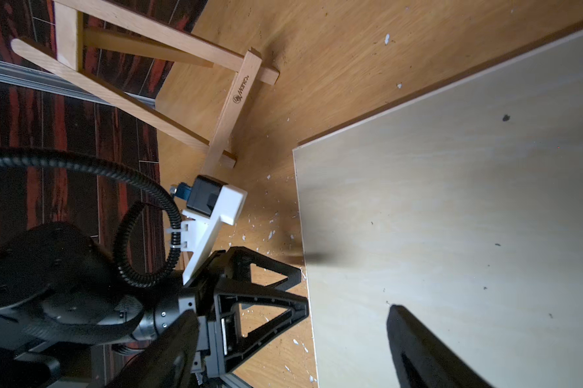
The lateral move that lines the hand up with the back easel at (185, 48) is 12.9 centimetres left.
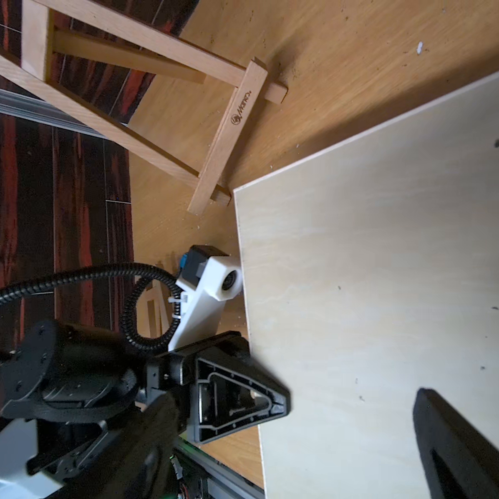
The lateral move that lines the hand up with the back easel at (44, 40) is 23.4 centimetres left.
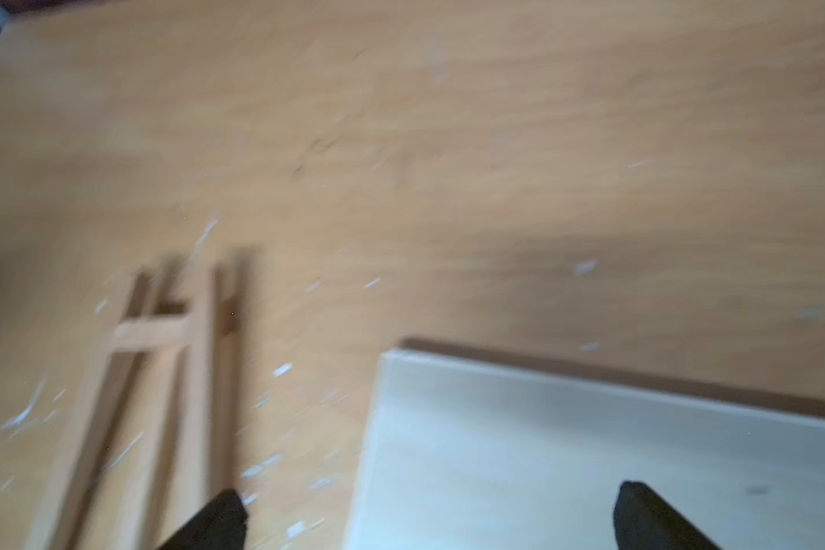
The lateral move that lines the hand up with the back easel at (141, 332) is 22.0 centimetres left.
